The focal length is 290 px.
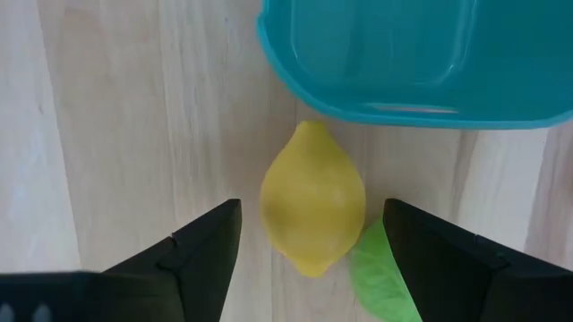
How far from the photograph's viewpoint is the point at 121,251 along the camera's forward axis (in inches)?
5.50

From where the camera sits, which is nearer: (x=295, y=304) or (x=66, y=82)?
(x=66, y=82)

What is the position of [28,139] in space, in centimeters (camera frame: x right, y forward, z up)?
(-11.4, 12.5, 1.1)

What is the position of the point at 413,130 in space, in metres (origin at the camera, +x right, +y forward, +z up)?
(0.060, 0.139, 0.016)

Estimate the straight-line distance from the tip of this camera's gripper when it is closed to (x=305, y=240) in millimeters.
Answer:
16

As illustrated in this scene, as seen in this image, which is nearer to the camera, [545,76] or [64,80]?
[545,76]

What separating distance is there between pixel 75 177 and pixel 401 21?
0.532 ft

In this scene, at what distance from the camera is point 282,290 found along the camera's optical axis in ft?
0.497

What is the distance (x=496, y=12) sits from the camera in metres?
0.114

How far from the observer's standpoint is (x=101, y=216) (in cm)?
13.5

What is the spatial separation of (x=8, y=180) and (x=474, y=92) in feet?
0.662

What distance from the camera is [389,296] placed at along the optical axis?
0.122m

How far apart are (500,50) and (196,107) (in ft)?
0.411

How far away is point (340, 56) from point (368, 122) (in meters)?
0.063

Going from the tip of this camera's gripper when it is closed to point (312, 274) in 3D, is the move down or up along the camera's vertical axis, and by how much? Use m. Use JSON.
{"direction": "down", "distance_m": 0.030}

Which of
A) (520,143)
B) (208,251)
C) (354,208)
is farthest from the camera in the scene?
(520,143)

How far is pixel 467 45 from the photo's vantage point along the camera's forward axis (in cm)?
12.6

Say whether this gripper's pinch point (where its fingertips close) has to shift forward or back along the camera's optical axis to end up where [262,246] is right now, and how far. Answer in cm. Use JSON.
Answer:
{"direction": "forward", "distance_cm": 3.6}

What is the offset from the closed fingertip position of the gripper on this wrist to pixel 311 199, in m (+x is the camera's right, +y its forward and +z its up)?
(-0.001, 0.007, 0.005)

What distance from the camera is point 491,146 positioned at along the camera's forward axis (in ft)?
0.475

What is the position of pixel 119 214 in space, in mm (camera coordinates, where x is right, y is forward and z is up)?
(-80, 136, -24)

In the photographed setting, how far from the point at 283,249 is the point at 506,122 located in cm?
9.1

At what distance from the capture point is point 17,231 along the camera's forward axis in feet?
0.438

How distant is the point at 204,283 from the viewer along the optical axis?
7.2 cm

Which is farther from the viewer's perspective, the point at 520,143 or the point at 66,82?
the point at 520,143

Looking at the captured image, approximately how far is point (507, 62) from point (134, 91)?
149mm

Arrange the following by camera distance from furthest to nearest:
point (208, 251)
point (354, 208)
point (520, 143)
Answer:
point (520, 143) > point (354, 208) > point (208, 251)
